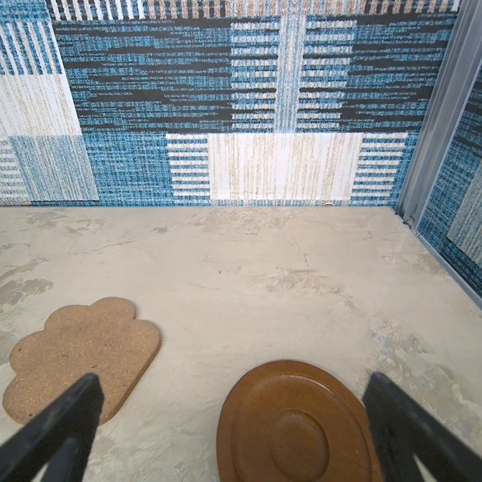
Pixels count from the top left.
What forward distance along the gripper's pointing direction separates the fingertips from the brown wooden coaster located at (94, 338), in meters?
Estimated 0.125 meters.

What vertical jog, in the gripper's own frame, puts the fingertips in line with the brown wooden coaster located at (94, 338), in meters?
Go 0.104 meters down.

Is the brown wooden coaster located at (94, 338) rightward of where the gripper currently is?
No

